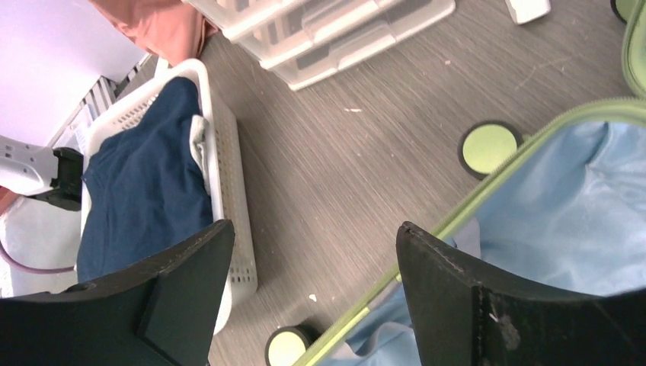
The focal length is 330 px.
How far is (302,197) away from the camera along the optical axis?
17.22 inches

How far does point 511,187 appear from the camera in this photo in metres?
0.25

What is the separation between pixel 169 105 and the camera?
16.47 inches

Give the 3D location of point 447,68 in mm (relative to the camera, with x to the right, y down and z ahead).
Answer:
(148, -137, 378)

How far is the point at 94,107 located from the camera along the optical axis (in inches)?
28.88

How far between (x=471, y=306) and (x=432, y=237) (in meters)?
0.04

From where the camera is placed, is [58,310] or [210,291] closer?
[58,310]

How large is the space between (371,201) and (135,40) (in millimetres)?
482

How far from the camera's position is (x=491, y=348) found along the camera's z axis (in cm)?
6.8

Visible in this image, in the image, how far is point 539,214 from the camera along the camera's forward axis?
0.30 metres

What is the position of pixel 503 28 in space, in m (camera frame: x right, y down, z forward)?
(0.202, -0.173, 0.356)

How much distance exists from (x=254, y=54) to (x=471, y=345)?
364 mm

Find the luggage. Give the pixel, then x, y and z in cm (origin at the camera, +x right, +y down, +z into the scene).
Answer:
(579, 221), at (23.1, 3.1, 28.9)

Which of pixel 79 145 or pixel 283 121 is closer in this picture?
pixel 283 121

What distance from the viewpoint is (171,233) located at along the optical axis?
0.38 meters

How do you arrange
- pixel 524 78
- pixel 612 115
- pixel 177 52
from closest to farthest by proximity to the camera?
1. pixel 612 115
2. pixel 524 78
3. pixel 177 52

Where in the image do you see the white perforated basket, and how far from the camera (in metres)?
(232, 191), 0.429 metres

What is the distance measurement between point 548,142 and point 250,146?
1.241 feet

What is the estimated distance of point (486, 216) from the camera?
0.27 metres
